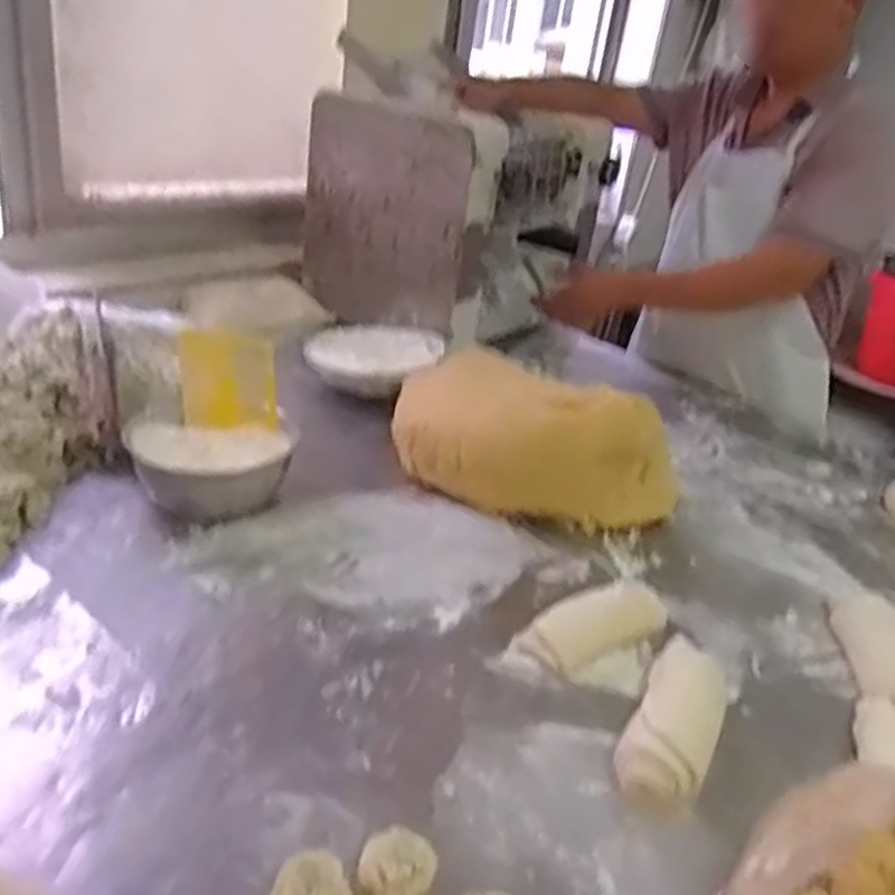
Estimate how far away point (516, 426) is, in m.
0.972
